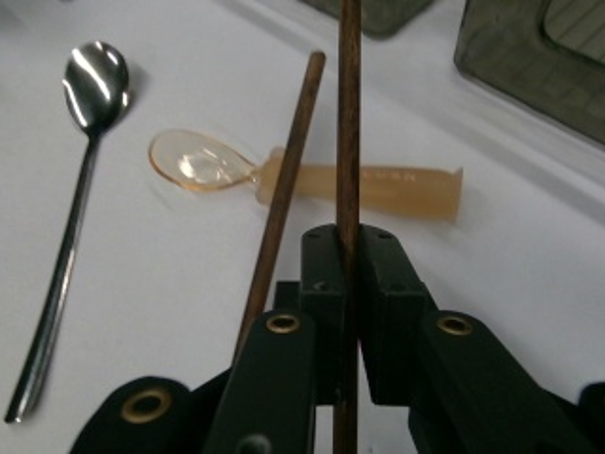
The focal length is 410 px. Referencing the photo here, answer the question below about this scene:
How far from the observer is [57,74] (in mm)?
244

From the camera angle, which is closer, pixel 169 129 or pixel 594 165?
pixel 594 165

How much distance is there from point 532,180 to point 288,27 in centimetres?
15.3

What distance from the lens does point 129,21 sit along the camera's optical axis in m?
0.260

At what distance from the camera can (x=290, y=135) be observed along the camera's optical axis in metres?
0.186

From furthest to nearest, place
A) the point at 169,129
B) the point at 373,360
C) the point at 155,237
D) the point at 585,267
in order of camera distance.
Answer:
the point at 169,129 > the point at 155,237 > the point at 585,267 > the point at 373,360

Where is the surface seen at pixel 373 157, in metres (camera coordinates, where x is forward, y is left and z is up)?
(0.177, -0.031, 0.030)

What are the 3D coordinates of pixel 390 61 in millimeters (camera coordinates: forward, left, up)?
(205, -44, 83)

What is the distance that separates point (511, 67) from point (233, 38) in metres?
0.147

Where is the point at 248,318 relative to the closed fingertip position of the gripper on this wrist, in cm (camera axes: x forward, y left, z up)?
(3.6, 2.9, -2.7)

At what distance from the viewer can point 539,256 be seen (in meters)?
0.146

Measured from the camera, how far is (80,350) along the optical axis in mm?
154

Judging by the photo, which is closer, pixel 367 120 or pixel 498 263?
pixel 498 263

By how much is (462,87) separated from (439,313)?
15.1 cm

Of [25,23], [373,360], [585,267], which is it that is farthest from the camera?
[25,23]

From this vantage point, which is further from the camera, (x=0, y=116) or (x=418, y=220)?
(x=0, y=116)

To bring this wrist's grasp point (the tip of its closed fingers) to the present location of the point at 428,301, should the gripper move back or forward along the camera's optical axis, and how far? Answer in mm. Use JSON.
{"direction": "back", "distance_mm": 40}

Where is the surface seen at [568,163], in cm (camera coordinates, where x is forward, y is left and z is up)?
(16.2, -10.6, 2.5)

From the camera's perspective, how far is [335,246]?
0.300 feet

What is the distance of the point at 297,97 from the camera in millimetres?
202

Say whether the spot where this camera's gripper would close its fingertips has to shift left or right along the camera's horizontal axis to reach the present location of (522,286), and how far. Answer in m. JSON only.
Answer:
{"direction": "right", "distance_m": 0.067}

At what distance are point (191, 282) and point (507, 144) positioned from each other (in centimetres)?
14.1

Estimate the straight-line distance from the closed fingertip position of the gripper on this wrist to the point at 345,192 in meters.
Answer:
0.019

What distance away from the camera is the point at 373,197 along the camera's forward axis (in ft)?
0.513

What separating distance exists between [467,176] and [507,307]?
0.055m

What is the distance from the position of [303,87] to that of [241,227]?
0.259 ft

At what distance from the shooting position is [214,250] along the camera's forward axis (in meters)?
0.166
